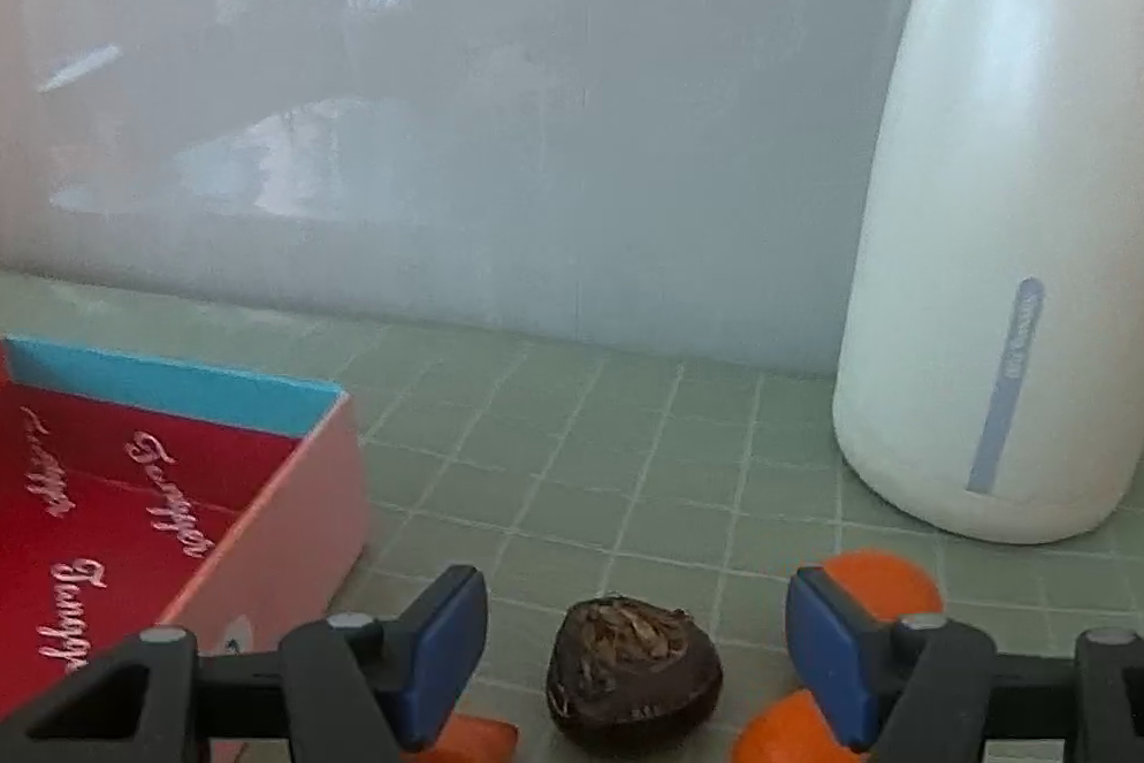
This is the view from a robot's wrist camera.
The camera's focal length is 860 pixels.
**Would the box at column 53, row 502 sit on the left once the photo is rotated through 180 degrees?**
No.

**If you stood opposite the camera facing the lens, which side is the box at column 53, row 502 on, left or right?**
Right.

